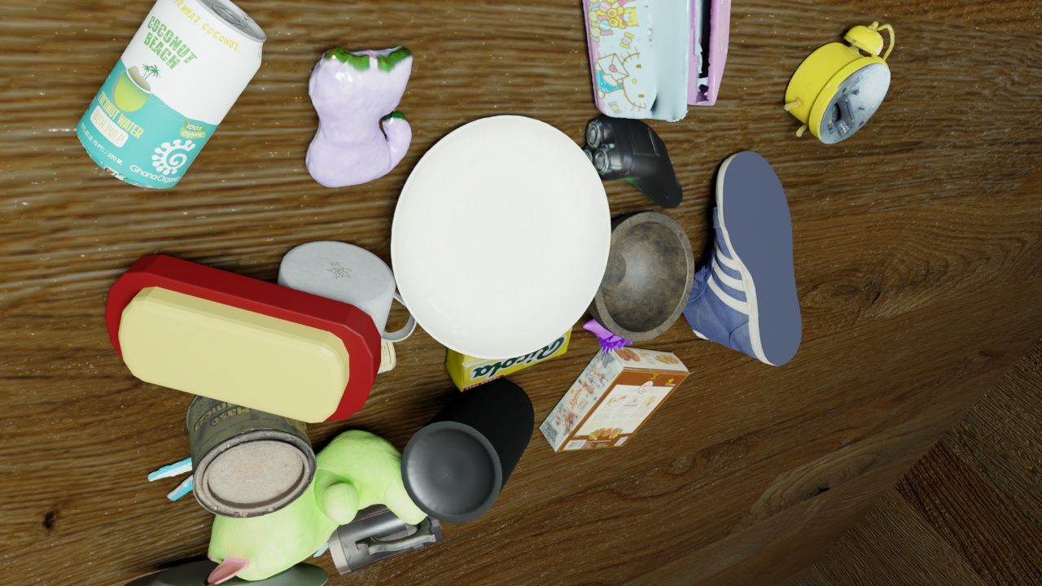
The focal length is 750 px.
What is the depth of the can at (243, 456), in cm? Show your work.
Opposite edges: (190, 458), (315, 458)
Actual size parallel to the image plane ≈ 9.8 cm
Size in pixels = 315 - 190 = 125 px
Depth = focal length * actual size / size in pixels = 750 * 9.8 / 125 = 58.8 cm
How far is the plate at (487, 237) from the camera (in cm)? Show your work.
Opposite edges: (499, 115), (499, 360)
Actual size parallel to the image plane ≈ 18.6 cm
Size in pixels = 360 - 115 = 245 px
Depth = focal length * actual size / size in pixels = 750 * 18.6 / 245 = 56.9 cm
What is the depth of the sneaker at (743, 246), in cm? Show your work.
Opposite edges: (760, 154), (716, 343)
Actual size parallel to the image plane ≈ 20.9 cm
Size in pixels = sqrt((760 - 716)^2 + (343 - 154)^2) = 194 px
Depth = focal length * actual size / size in pixels = 750 * 20.9 / 194 = 80.8 cm
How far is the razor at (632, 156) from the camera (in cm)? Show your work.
Opposite edges: (583, 147), (682, 194)
Actual size parallel to the image plane ≈ 9.4 cm
Size in pixels = sqrt((682 - 583)^2 + (194 - 147)^2) = 110 px
Depth = focal length * actual size / size in pixels = 750 * 9.4 / 110 = 64.1 cm
